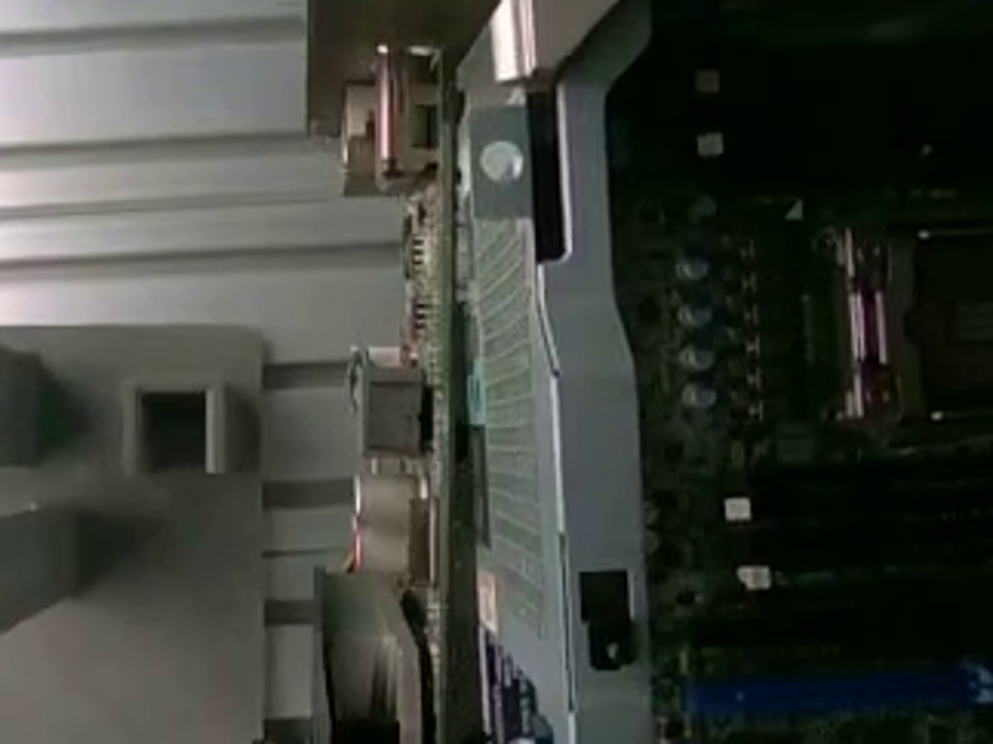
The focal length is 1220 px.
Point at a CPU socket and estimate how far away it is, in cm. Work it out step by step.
Position in the image: (973, 305)
Opposite edges: (964, 203), (977, 436)
Span in the image = sqrt((977 - 964)^2 + (436 - 203)^2) = 233 px
Actual span ≈ 7.6 cm
Depth = focal length * actual span / span in the image = 1220 * 7.6 / 233 = 39.8 cm
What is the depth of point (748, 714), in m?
0.388
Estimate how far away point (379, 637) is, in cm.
14.6
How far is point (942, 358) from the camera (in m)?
0.387
